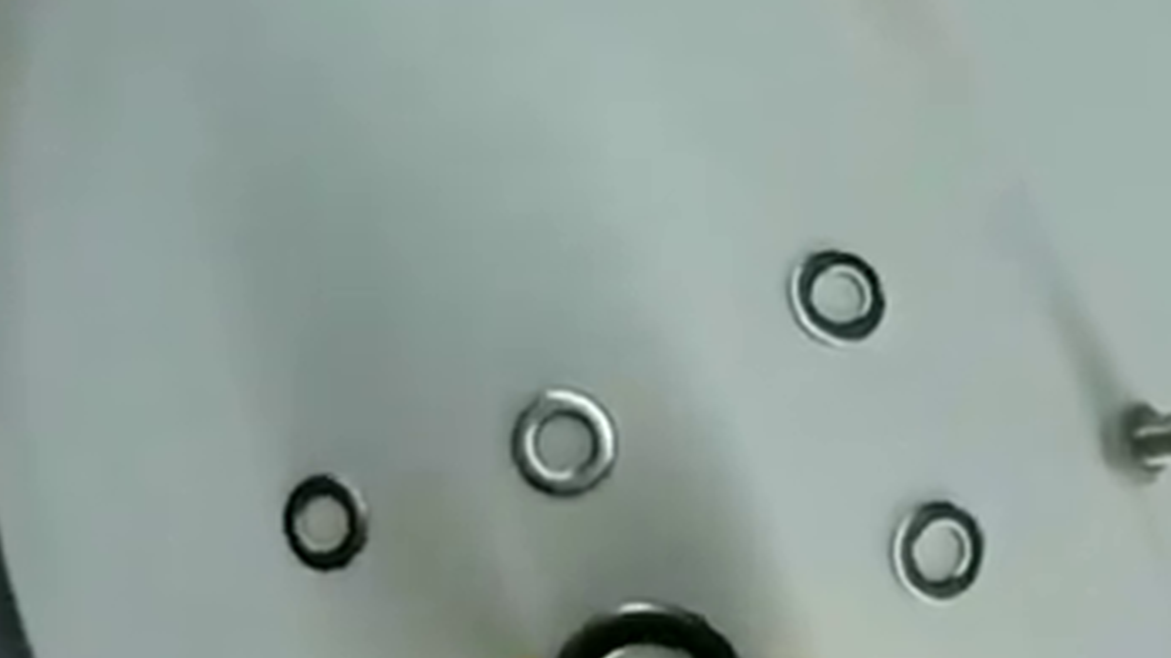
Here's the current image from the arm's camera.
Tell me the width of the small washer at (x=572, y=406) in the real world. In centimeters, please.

1.9 cm

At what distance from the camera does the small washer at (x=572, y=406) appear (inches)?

5.3 in

